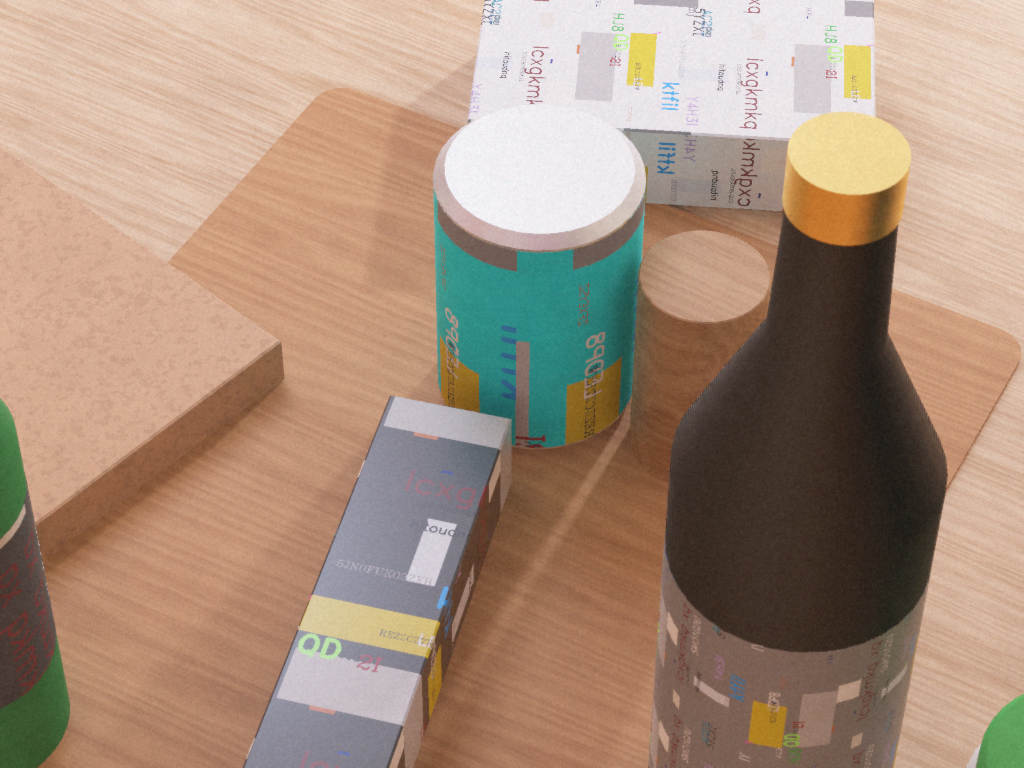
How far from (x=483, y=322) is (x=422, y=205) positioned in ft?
0.480

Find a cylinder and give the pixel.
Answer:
(688,330)

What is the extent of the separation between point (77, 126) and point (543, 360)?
0.269 m

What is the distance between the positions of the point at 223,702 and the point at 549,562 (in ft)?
0.417

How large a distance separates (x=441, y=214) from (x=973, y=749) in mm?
256

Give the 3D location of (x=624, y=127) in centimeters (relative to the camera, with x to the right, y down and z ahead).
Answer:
(4.4, -10.0, 105.1)

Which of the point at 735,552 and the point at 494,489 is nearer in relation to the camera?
the point at 735,552

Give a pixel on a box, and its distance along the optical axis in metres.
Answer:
[685, 81], 1.069 metres

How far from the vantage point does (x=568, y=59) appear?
3.538 ft

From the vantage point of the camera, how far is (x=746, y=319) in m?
0.919

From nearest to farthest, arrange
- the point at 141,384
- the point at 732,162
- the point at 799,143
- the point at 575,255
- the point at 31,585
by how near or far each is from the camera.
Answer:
1. the point at 799,143
2. the point at 31,585
3. the point at 575,255
4. the point at 141,384
5. the point at 732,162

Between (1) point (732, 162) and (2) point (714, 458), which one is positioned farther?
(1) point (732, 162)

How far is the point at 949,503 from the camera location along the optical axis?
3.197 feet

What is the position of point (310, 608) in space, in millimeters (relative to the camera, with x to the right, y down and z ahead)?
(-67, 75, 893)

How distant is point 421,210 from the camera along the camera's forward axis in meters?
1.075

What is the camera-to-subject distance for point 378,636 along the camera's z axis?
34.84 inches

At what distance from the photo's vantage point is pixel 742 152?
1053 mm

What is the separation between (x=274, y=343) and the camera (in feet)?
3.265

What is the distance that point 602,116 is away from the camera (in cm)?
105.5
